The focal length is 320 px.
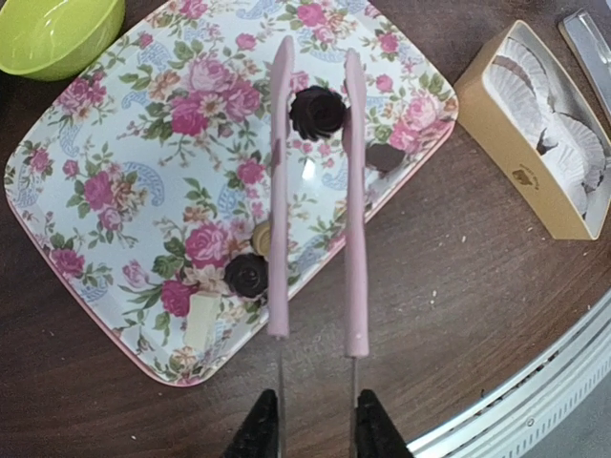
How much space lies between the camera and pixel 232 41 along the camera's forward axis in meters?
0.198

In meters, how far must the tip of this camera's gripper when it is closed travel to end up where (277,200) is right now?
0.066

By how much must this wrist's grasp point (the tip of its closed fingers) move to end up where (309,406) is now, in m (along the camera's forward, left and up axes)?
(0.127, 0.004, -0.074)

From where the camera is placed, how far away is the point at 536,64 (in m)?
0.229

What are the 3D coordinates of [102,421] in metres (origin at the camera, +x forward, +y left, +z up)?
(0.188, 0.167, -0.145)

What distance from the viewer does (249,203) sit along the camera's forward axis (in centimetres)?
20.4

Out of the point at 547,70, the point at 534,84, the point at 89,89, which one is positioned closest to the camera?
the point at 89,89

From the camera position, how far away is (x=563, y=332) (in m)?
0.274

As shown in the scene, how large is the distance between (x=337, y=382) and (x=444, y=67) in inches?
10.83

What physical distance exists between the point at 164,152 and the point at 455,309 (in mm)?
249

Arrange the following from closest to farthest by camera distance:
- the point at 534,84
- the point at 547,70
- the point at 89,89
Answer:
the point at 89,89
the point at 547,70
the point at 534,84

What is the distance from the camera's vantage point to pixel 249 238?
204 millimetres

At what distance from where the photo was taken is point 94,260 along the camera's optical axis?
18.4 centimetres

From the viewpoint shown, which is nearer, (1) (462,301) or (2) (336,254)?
(2) (336,254)

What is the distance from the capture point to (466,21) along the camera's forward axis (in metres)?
0.246

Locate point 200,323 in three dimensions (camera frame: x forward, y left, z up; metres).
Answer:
(0.181, 0.068, -0.052)

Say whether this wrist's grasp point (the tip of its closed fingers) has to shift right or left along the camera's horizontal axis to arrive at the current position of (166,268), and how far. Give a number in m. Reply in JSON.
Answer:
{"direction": "left", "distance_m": 0.097}

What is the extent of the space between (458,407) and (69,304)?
0.334 meters

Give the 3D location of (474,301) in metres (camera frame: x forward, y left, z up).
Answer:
(0.246, -0.137, -0.054)

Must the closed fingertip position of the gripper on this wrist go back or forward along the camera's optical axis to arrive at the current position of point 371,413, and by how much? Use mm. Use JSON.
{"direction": "back", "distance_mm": 17}

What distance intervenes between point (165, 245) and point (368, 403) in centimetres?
16.4

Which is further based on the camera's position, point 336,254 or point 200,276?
point 336,254

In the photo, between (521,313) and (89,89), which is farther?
(521,313)

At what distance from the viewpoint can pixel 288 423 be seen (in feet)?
0.711

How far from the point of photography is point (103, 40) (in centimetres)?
15.8

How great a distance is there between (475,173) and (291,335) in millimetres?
197

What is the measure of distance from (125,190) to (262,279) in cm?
11.0
